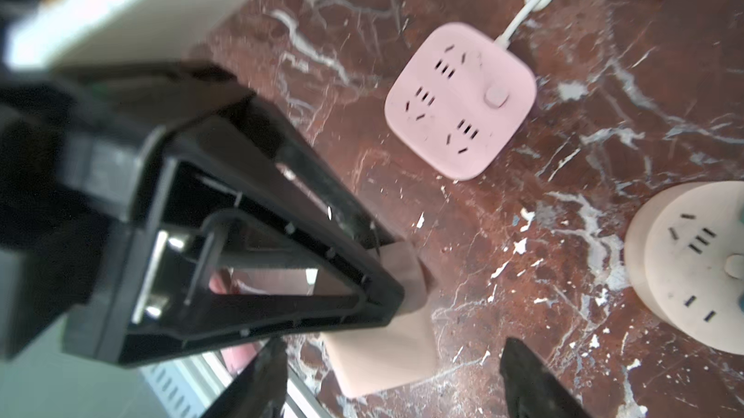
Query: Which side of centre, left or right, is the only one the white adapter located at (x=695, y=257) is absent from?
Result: left
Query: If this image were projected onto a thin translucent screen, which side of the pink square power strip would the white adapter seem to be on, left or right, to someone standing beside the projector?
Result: right
